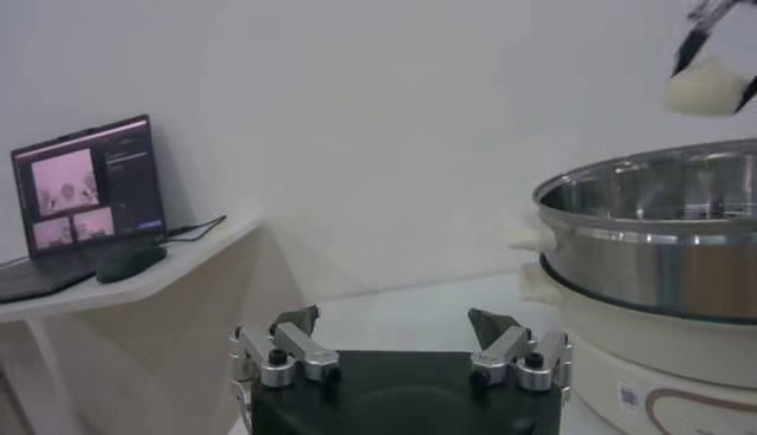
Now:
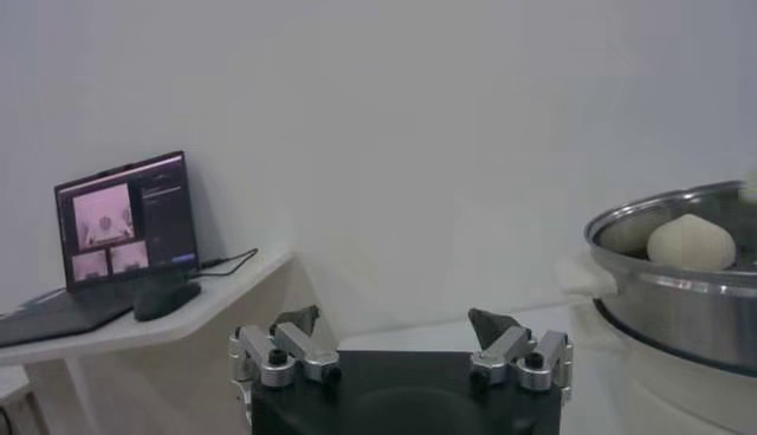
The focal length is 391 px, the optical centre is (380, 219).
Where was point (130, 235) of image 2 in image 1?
[94, 202]
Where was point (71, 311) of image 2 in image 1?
[32, 276]
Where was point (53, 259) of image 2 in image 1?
[14, 227]
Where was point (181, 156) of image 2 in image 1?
[146, 120]
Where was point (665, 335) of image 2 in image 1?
[594, 283]
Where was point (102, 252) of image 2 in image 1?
[65, 219]
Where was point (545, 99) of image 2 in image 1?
[510, 69]
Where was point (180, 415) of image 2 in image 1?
[152, 381]
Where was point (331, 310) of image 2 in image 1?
[300, 275]
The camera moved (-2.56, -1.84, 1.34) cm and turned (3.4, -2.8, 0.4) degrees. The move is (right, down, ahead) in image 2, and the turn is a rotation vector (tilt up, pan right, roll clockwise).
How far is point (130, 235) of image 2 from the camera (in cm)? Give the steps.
Match in image 1: (94, 202)
Lens distortion: small
Without the rotation = (94, 202) rotated by (-3.4, 2.8, -0.4) degrees = (122, 227)
Disparity in x = 122 - 130 = -8 px, too small to triangulate
Depth by eye ≈ 84.8 cm
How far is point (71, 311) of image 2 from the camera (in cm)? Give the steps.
Match in image 1: (32, 276)
Lens distortion: small
Without the rotation = (32, 276) rotated by (-3.4, 2.8, -0.4) degrees = (62, 299)
Disparity in y = 299 - 311 = -12 px
Pixels from centre = 299 - 219 = 80 px
Depth = (focal length * move down - pixels from centre * move ahead) / disparity = (391 * (-1.84) - 80 * 1.34) / (-12) = (-719.44 - 107.2) / (-12) = -826.64 / (-12) = 68.9 cm
